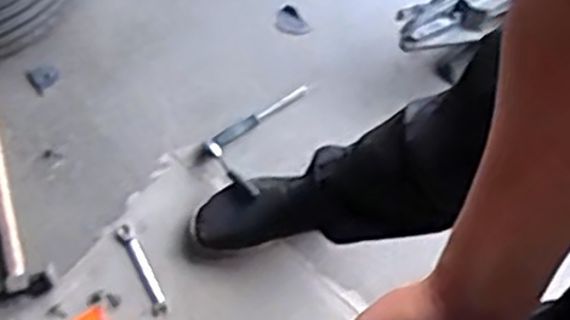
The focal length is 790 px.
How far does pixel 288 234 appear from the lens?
124.6 cm

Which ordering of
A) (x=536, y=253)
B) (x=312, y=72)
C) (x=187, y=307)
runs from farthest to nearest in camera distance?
1. (x=312, y=72)
2. (x=187, y=307)
3. (x=536, y=253)

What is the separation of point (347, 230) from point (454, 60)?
47.2 centimetres

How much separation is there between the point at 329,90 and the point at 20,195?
0.547 metres

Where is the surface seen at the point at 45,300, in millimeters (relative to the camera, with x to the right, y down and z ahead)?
(-369, 216, 1203)

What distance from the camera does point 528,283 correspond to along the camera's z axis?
48.0cm

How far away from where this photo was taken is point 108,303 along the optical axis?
1212mm

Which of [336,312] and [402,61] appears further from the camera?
[402,61]

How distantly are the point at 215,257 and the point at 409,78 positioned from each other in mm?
475

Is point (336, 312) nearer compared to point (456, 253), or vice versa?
point (456, 253)

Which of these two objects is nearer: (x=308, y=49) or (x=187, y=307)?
(x=187, y=307)

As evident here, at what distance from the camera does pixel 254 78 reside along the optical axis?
135.3 centimetres

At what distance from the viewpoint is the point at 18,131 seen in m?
1.303

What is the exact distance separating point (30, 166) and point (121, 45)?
10.44 inches

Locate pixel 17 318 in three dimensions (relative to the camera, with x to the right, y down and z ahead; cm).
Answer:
(-40.9, 24.2, 119.2)

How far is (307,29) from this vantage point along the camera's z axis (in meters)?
1.403

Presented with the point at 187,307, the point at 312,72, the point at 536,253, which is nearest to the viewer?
the point at 536,253

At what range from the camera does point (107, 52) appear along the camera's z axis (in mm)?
1366

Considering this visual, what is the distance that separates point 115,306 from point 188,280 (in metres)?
0.118

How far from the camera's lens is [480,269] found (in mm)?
479

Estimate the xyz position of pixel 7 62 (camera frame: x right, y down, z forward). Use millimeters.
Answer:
(-469, -165, 1313)

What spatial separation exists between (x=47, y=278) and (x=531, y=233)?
918mm

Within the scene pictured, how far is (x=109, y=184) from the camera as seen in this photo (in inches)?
50.57
